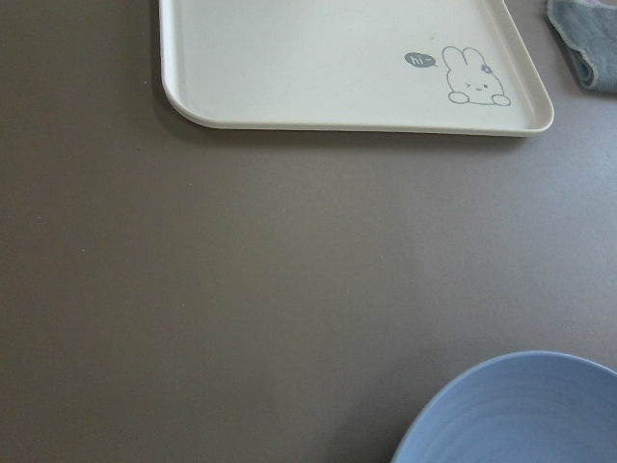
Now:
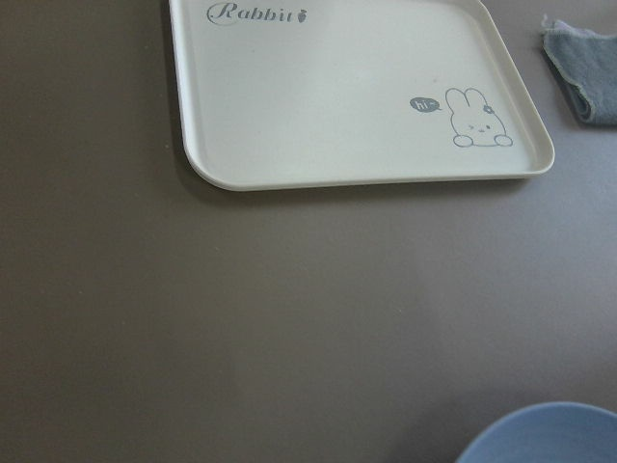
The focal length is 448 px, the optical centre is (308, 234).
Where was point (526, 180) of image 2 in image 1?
[524, 140]
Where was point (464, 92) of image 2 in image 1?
[462, 51]
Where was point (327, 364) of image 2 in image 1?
[302, 305]
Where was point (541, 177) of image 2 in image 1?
[539, 137]
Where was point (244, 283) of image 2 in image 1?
[219, 219]
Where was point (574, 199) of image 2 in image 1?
[572, 162]
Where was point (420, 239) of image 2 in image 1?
[408, 190]
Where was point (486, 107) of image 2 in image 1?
[484, 67]
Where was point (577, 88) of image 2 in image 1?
[580, 53]
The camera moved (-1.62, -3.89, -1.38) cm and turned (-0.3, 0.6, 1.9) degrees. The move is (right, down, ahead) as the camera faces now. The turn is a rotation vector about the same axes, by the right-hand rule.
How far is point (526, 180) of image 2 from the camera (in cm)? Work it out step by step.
Same point in image 1: (524, 140)
Lens distortion: small
Without the rotation = (524, 140) rotated by (0.3, -0.6, -1.9) degrees = (515, 131)
Disparity in y = 131 - 180 = -49 px
Pixels from centre = 131 - 234 = -103 px
Depth = (focal length * move down - pixels from centre * move ahead) / disparity = (448 * (-3.89) - (-103) * (-1.38)) / (-49) = (-1742.72 - 142.14) / (-49) = -1884.86 / (-49) = 38.5 cm
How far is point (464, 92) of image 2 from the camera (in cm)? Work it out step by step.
Same point in image 1: (462, 51)
Lens distortion: small
Without the rotation = (462, 51) rotated by (0.3, -0.6, -1.9) degrees = (451, 44)
Disparity in y = 44 - 92 = -48 px
Pixels from centre = 44 - 234 = -190 px
Depth = (focal length * move down - pixels from centre * move ahead) / disparity = (448 * (-3.89) - (-190) * (-1.38)) / (-48) = (-1742.72 - 262.2) / (-48) = -2004.92 / (-48) = 41.8 cm
